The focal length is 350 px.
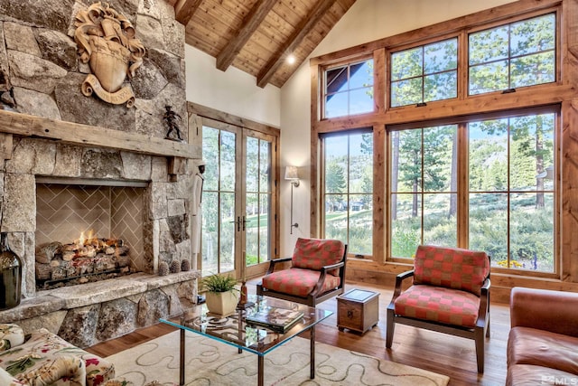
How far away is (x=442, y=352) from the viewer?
293 centimetres

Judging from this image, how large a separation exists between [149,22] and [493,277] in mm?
5000

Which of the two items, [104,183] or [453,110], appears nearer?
[104,183]

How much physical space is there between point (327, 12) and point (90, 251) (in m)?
4.53

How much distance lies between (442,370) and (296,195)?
12.1 ft

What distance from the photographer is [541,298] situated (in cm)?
228

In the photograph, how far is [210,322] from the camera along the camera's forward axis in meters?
2.43

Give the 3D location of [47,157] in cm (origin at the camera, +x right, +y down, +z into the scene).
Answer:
(-206, -30, 298)

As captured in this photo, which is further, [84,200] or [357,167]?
[357,167]

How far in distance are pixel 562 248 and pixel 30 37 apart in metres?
5.70

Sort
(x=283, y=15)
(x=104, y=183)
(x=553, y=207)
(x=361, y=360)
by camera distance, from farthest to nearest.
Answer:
(x=283, y=15) → (x=553, y=207) → (x=104, y=183) → (x=361, y=360)

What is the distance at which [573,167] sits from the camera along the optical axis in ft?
12.9

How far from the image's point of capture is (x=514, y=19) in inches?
169

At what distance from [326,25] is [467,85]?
234cm

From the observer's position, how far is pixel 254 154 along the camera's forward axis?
5676 mm

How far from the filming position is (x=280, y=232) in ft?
20.0

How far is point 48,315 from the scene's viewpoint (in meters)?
2.78

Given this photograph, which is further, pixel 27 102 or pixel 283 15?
pixel 283 15

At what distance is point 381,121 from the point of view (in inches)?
203

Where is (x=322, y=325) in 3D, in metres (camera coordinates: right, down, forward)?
(0.34, 1.34, 3.53)

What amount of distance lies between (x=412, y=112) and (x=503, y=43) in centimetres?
132

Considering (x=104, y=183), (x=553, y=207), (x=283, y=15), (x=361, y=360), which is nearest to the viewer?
(x=361, y=360)

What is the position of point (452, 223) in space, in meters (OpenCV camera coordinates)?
(2.20, 0.41, 4.72)
